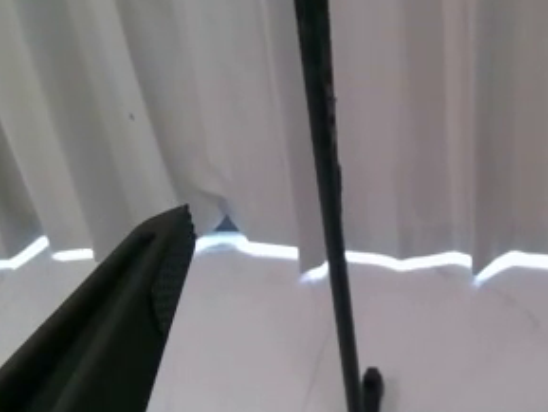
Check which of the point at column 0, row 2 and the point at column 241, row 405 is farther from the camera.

The point at column 0, row 2 is the farther one.

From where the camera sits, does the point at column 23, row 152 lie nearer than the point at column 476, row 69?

no

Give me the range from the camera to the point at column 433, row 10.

It's about 119 cm away.

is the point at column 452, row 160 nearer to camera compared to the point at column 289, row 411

no

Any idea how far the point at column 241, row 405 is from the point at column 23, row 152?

It's about 83 cm.

